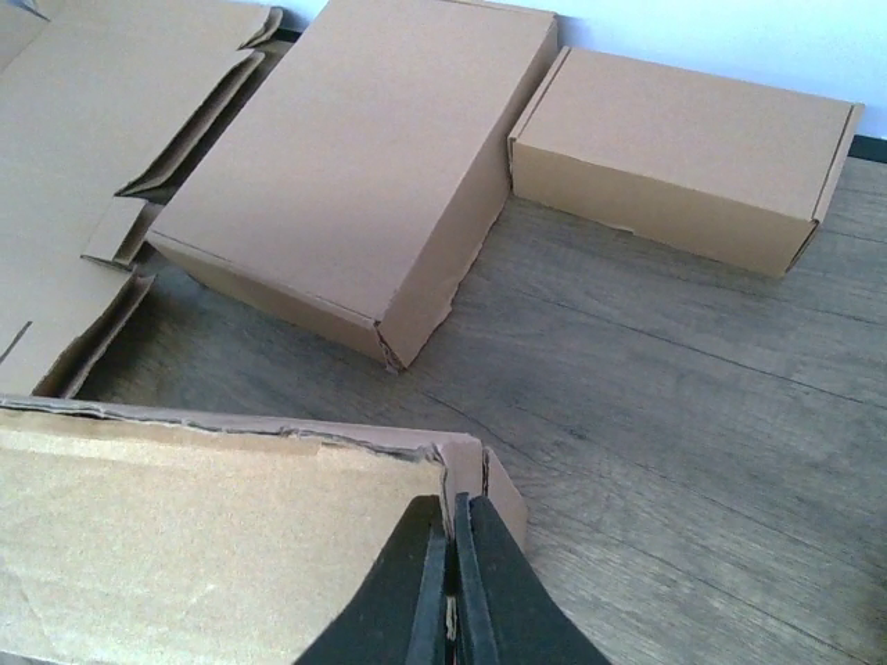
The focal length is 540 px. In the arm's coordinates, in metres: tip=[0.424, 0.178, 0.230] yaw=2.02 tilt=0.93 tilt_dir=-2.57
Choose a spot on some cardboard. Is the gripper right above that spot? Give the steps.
Cardboard: at (171, 536)
Spot straight below the gripper: (449, 527)
Gap right in the picture ≈ -0.077 m
Gap up in the picture ≈ 0.002 m
Picture right, in the arm's axes = (cos(yaw), sin(yaw)) = (cos(2.02), sin(2.02)) = (-0.434, 0.901)
Picture up, in the arm's axes = (-sin(yaw), cos(yaw)) = (-0.901, -0.434)
Move = gap right · picture right + gap up · picture up = -0.077 · (-0.434, 0.901) + 0.002 · (-0.901, -0.434) = (0.032, -0.070) m
Goal = tip + move = (0.424, 0.178) + (0.032, -0.070) = (0.456, 0.108) m
Length of the move = √(0.032² + (-0.070)²) = 0.077 m
Lined up (within 0.02 m)? 0.077 ≥ 0.02, so no
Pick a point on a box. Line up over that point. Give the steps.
Box: at (715, 166)
Spot straight below the gripper: (449, 527)
Gap right in the picture ≈ 0.131 m
Gap up in the picture ≈ 0.213 m
Picture right, in the arm's axes = (cos(yaw), sin(yaw)) = (cos(2.02), sin(2.02)) = (-0.434, 0.901)
Picture up, in the arm's axes = (-sin(yaw), cos(yaw)) = (-0.901, -0.434)
Move = gap right · picture right + gap up · picture up = 0.131 · (-0.434, 0.901) + 0.213 · (-0.901, -0.434) = (-0.249, 0.026) m
Goal = tip + move = (0.424, 0.178) + (-0.249, 0.026) = (0.175, 0.204) m
Length of the move = √((-0.249)² + 0.026²) = 0.250 m
Lined up before moving (within 0.02 m)? 0.250 ≥ 0.02, so no
